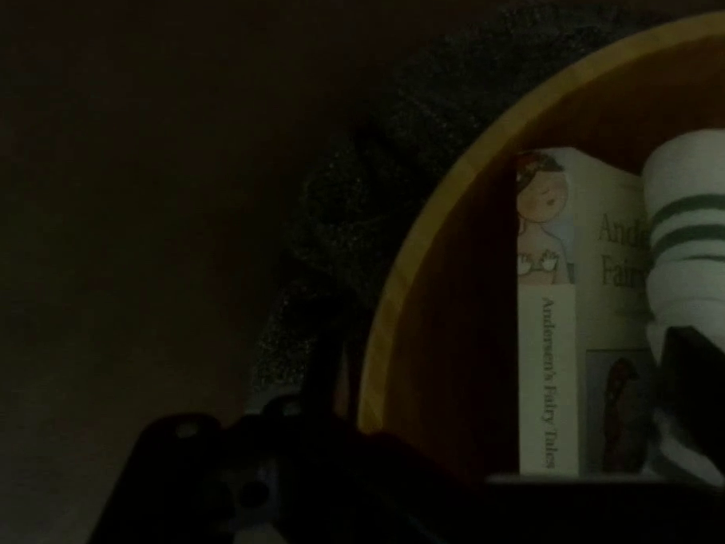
1. Tell me the distance between the camera and the surface at (714, 80). (in cm)
About 20.1 centimetres
2. How far off is the surface at (228, 486) from whoever took this picture (cm)?
About 11.3 centimetres
3. Say the depth of the round wooden bowl at (434, 215). (in cm)
About 18.7 centimetres
4. Depth estimate for the book at (547, 375), please. (in cm)
About 20.1 centimetres
5. whats closer to the camera the surface at (536, 208) or the surface at (174, 272)
The surface at (536, 208)
